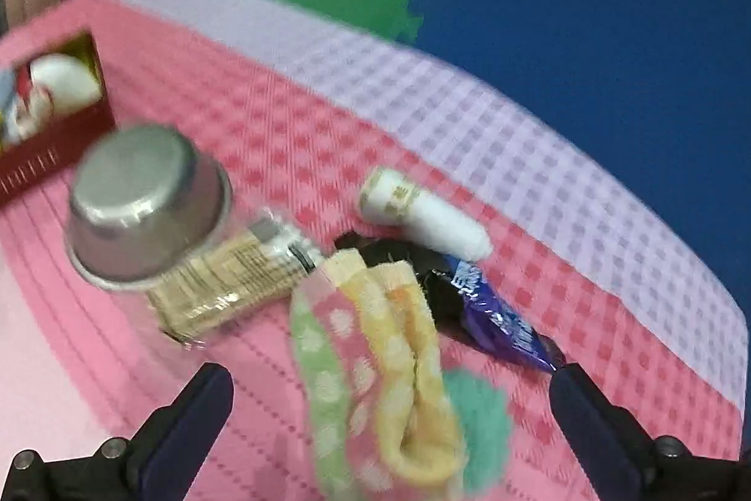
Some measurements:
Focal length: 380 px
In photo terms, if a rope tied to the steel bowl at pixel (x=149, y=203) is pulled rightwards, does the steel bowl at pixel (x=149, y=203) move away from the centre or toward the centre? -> Toward the centre
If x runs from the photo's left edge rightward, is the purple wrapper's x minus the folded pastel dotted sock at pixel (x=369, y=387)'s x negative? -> No
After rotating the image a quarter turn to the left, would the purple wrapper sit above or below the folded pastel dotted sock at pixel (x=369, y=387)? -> Above
